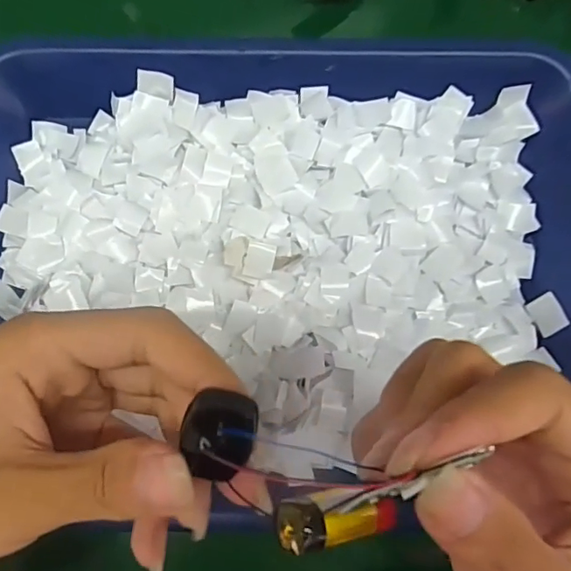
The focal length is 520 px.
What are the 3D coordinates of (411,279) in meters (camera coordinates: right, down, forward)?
(0.067, -0.003, 0.288)

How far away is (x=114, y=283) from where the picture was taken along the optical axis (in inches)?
10.53

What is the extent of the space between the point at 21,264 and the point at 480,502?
23.9cm

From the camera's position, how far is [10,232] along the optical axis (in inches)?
10.54

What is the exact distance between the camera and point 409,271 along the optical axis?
0.947 feet

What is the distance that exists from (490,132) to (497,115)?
0.010 meters

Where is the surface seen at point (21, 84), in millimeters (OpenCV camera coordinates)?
(-146, -111, 280)

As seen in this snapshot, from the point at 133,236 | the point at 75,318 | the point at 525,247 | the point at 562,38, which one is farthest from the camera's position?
the point at 562,38

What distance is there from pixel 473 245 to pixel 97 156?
0.213 metres

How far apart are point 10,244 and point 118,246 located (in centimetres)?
5.8

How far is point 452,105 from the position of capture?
0.310 m

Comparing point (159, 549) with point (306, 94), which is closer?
point (159, 549)

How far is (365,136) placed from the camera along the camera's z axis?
1.000 ft

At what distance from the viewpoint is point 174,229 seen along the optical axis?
279mm

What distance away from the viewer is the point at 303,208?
29.0 cm

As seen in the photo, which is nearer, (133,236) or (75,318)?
(75,318)

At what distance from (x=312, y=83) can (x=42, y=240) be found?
6.69 inches

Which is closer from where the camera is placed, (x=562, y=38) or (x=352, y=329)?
(x=352, y=329)

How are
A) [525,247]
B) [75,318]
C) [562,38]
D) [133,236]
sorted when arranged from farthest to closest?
1. [562,38]
2. [525,247]
3. [133,236]
4. [75,318]

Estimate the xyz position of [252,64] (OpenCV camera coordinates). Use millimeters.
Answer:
(-19, -118, 286)

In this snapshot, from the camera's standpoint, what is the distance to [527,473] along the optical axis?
0.559ft

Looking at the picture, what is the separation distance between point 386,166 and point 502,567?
0.219 meters

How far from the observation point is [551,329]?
290 mm
